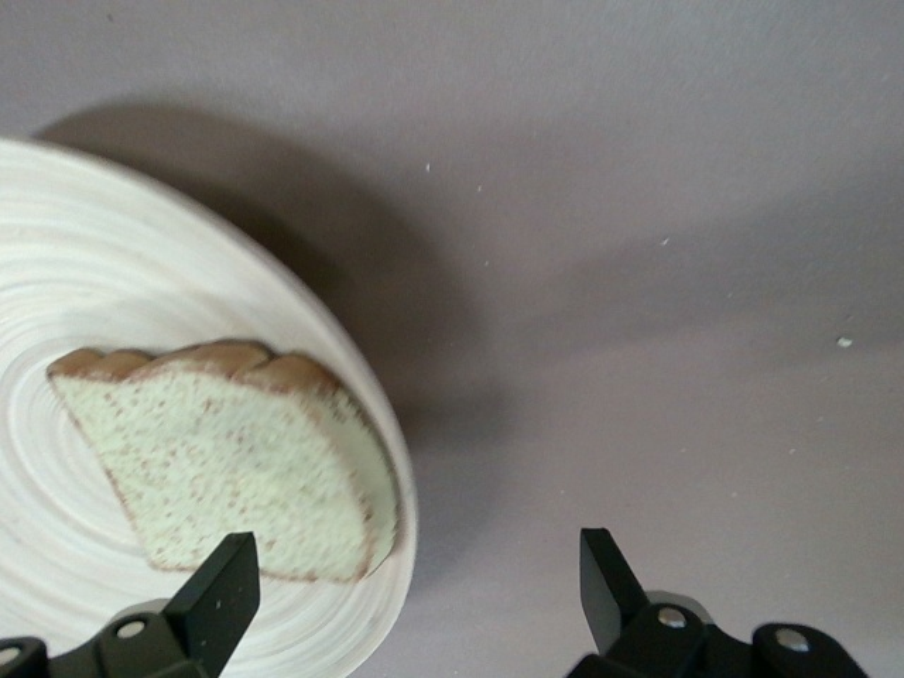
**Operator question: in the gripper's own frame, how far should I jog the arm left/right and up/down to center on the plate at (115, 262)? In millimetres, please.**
left: 121 mm / up: 85 mm

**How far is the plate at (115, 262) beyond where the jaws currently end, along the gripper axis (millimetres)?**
~59 mm

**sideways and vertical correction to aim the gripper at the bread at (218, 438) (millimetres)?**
left: 78 mm / up: 18 mm

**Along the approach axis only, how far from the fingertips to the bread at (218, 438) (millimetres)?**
~44 mm

